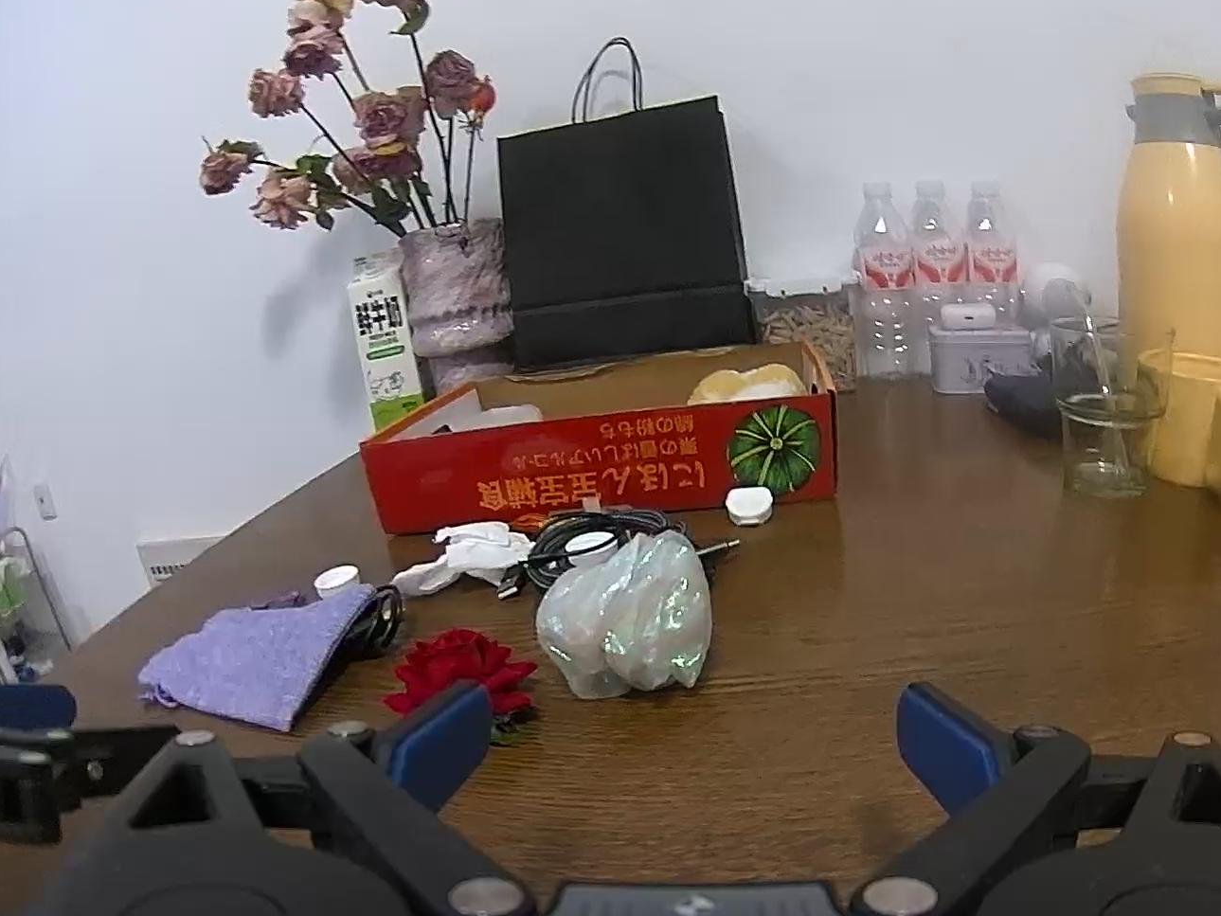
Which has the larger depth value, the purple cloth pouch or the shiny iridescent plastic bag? purple cloth pouch
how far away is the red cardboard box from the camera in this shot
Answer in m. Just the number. 0.438
